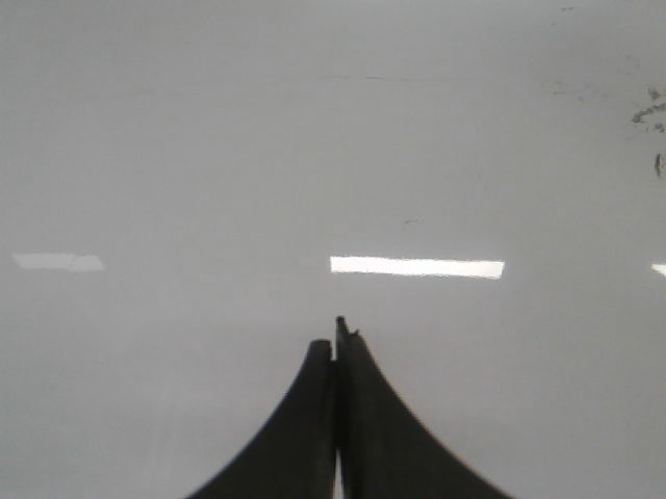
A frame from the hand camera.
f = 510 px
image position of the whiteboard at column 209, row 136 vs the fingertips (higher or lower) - higher
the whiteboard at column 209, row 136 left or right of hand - left
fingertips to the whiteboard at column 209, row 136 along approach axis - 26 cm
